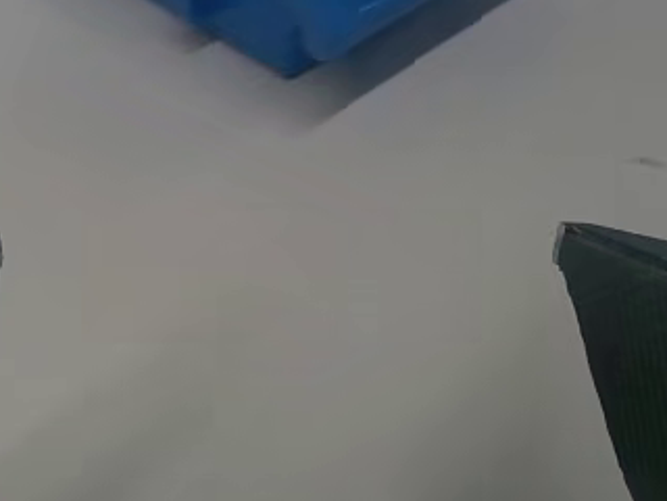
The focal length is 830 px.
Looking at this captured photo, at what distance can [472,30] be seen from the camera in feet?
0.793

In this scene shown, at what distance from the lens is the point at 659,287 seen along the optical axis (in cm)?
8.7

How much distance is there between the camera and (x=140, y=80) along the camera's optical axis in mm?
226

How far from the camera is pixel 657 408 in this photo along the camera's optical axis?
3.42 inches

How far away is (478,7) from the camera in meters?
0.249

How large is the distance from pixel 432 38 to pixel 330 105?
0.042 m

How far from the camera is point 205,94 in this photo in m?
0.222

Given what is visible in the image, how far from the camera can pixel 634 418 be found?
0.092 metres

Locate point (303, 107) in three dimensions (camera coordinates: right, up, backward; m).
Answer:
(-0.008, 0.038, -0.219)

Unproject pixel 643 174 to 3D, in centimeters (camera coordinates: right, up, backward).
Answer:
(7.1, 1.8, -20.2)

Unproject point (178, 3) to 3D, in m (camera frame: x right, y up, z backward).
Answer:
(-0.045, 0.072, -0.232)

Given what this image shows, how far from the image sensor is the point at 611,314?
97 millimetres

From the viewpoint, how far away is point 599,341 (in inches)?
3.94
